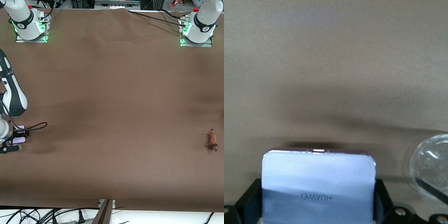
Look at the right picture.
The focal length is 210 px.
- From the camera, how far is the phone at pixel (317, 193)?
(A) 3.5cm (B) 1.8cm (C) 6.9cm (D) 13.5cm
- (D)
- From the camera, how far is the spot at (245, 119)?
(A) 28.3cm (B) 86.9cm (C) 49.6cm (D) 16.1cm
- (D)
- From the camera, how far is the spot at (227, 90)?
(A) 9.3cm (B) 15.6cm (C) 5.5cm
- (B)
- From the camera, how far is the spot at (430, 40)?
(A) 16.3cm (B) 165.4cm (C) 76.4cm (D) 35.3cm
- (A)
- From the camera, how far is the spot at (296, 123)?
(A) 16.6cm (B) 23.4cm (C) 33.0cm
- (A)
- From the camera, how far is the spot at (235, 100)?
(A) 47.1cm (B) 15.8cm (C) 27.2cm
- (B)
